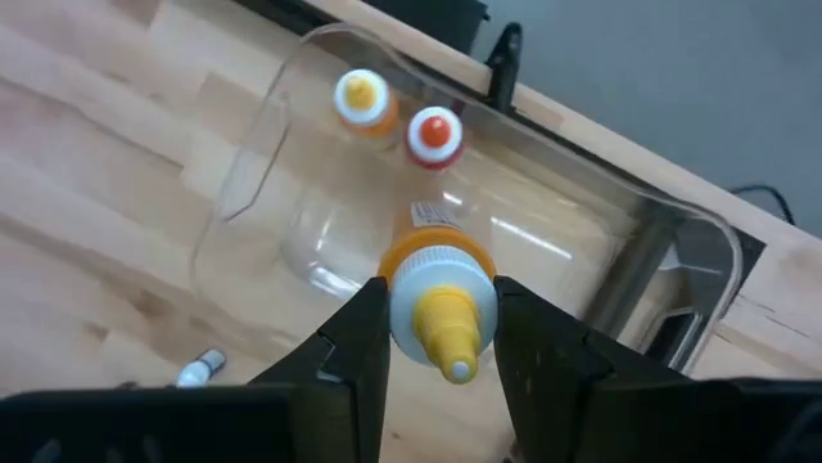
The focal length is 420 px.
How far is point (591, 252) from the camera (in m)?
0.312
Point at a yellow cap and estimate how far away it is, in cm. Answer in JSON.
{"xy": [446, 317], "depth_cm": 8.8}
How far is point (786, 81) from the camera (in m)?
0.872
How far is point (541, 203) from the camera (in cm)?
31.1
